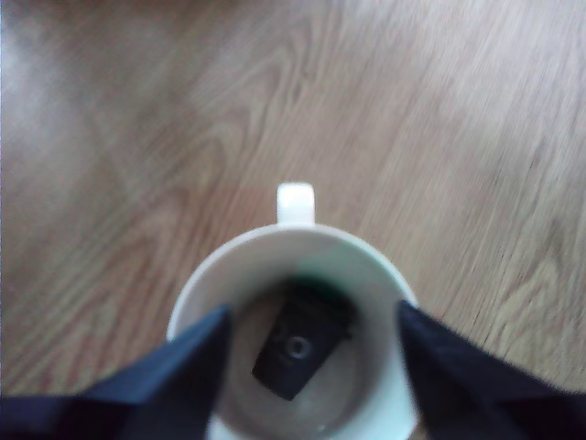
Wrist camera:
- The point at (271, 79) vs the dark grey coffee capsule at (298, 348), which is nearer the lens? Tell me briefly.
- The dark grey coffee capsule at (298, 348), it seems.
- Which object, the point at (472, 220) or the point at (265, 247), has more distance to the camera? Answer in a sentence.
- The point at (472, 220), it's more distant.
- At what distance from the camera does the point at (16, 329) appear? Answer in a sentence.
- The point at (16, 329) sits about 20.6 cm away.
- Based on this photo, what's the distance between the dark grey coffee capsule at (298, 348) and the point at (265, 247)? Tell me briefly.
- Somewhere around 5.8 cm.
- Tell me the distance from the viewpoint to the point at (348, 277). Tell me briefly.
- About 17.3 cm from the camera.
